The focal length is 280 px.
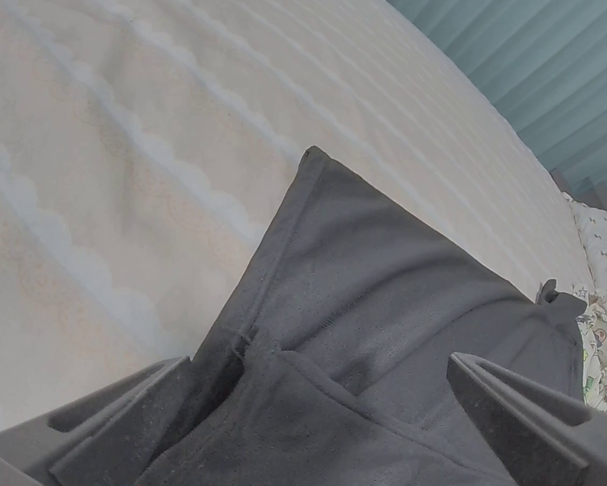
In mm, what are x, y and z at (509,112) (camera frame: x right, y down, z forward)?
(1096, -684, 1168)

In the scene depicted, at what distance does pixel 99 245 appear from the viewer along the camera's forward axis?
11.5cm

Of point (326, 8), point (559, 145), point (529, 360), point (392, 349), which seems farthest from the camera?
point (559, 145)

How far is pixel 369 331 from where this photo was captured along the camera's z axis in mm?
164

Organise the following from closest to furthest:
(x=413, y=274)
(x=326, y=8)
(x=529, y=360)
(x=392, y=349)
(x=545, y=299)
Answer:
1. (x=392, y=349)
2. (x=413, y=274)
3. (x=529, y=360)
4. (x=545, y=299)
5. (x=326, y=8)

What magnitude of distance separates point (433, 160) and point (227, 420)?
0.348 metres

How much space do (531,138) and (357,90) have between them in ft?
5.078

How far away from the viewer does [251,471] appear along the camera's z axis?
0.334 feet

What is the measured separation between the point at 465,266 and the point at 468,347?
0.262 feet

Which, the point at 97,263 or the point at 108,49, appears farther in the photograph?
the point at 108,49

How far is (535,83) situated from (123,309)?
1.732 metres

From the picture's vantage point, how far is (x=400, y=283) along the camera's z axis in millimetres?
194

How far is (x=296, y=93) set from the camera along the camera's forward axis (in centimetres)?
23.9

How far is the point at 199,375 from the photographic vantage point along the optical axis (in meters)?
0.112

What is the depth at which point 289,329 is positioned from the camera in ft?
0.463

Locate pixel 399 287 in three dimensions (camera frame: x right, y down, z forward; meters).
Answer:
(0.068, 0.032, 0.192)

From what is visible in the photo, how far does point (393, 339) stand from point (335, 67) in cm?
31.0

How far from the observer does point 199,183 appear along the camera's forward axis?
15.5 cm

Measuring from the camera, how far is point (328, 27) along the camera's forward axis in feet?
1.193

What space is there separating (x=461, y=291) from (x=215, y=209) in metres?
0.212

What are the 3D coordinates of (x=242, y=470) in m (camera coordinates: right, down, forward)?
(-0.027, 0.098, 0.100)

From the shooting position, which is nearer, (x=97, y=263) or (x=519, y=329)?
(x=97, y=263)
